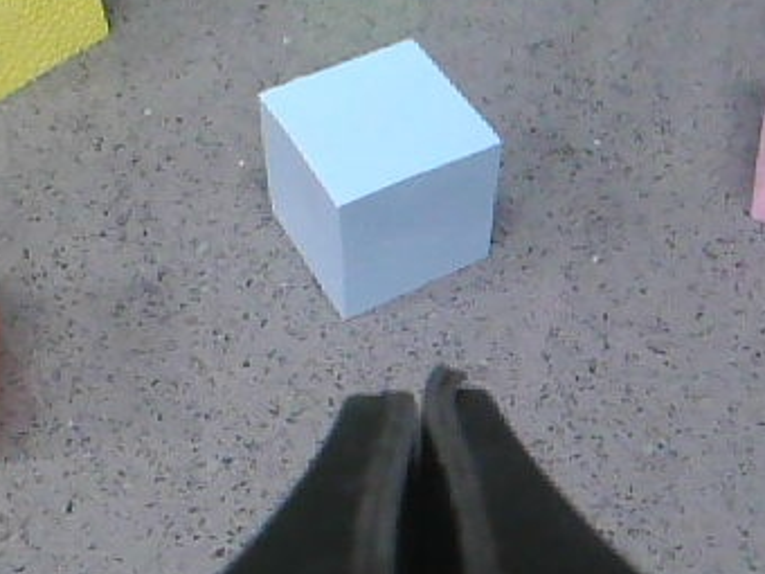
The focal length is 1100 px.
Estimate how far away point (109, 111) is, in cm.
44.7
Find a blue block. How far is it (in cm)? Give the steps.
Position in the image: (381, 158)
Opposite edges: (338, 66), (431, 279)
Size in the image = sqrt((431 - 338)**2 + (279 - 66)**2) = 232 px
Actual size ~ 8.0 cm
Distance from the camera = focal length * actual size / size in the image = 1100 * 8.0 / 232 = 37.9 cm
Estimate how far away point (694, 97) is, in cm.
45.7
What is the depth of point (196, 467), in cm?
34.4
